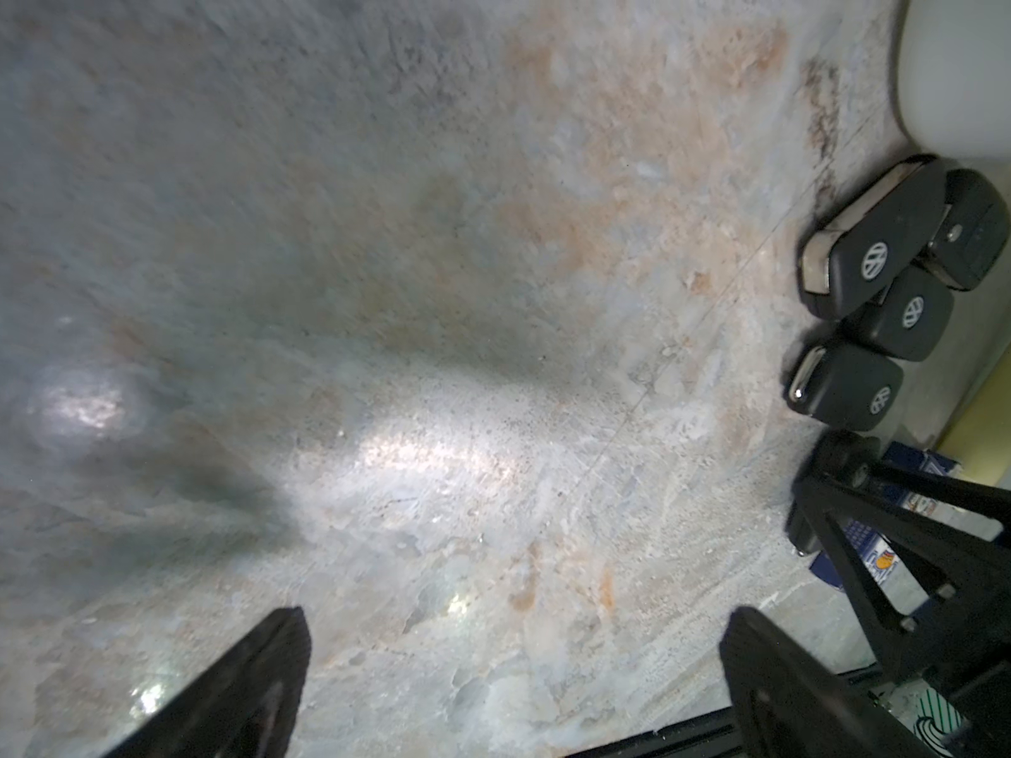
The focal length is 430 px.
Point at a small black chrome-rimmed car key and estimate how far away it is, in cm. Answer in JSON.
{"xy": [879, 232], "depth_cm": 14.8}
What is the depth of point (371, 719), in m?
0.145
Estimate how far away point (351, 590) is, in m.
0.124
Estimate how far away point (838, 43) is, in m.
0.131
